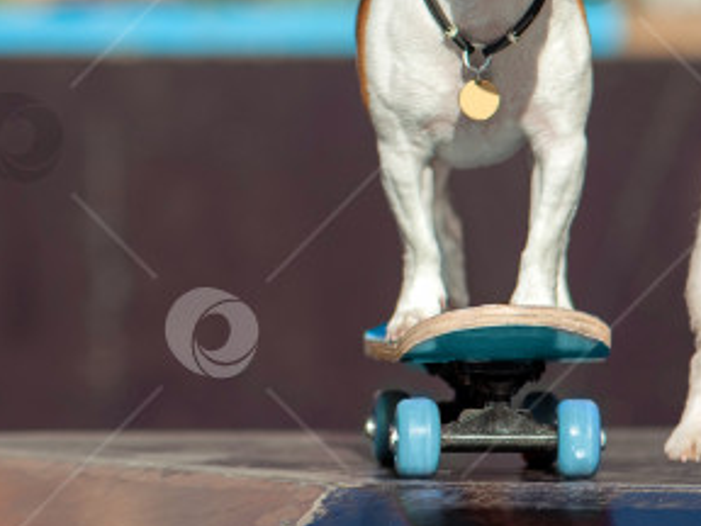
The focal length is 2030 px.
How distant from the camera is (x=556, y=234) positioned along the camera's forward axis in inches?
118

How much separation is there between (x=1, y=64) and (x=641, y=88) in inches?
84.4

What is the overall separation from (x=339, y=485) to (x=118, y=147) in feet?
13.3

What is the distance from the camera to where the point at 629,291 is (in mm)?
6571

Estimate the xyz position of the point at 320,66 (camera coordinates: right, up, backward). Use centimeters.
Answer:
(-10, 66, -677)

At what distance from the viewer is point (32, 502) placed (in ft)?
10.8

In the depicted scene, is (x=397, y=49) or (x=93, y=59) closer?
(x=397, y=49)

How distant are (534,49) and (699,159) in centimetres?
373

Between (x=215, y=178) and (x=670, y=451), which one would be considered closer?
(x=670, y=451)

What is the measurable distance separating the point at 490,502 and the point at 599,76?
4.00m

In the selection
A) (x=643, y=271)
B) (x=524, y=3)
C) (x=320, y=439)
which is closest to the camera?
(x=524, y=3)

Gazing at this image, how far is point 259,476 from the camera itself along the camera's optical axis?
3.17m

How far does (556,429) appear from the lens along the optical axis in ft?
10.00

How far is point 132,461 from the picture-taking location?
140 inches

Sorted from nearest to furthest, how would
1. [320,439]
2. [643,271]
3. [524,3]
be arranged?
[524,3] → [320,439] → [643,271]

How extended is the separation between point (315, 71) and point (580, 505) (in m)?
4.16

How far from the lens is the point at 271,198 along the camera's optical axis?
6.79 metres

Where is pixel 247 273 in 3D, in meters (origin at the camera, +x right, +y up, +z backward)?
(-0.35, -0.04, -6.78)

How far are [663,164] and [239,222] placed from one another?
142 cm

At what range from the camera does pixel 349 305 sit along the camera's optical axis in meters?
6.77

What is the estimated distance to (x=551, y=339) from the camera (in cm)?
289

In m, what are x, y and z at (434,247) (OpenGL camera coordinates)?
(0.13, 0.02, -3.07)
